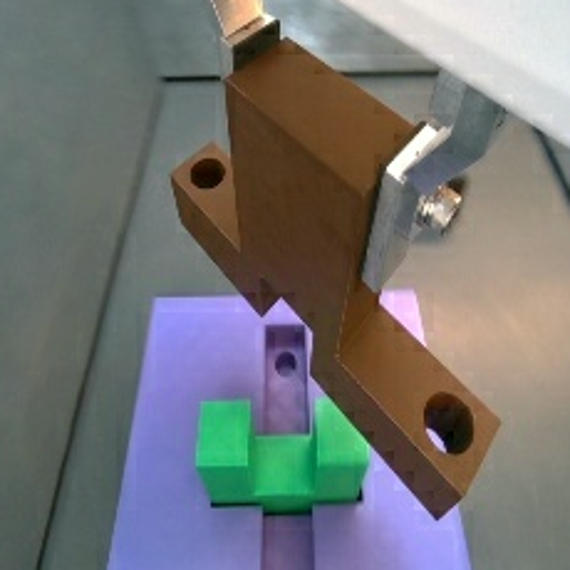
Who is nearer to the camera, point (348, 432) or point (385, 330)?
Point (385, 330)
Give me the depth of point (105, 197).
Roughly 44.6 centimetres
So is point (40, 407) further from the camera than 20 centimetres, would you say? Yes or no?
Yes
Point (427, 3) — depth?
Roughly 6.8 centimetres
Depth estimate for point (328, 276), please.
Roughly 14.9 centimetres
How far is point (288, 457) located from point (40, 407)?
Roughly 21.6 centimetres
What's the depth of point (288, 457) in this frame?
Roughly 26.5 centimetres
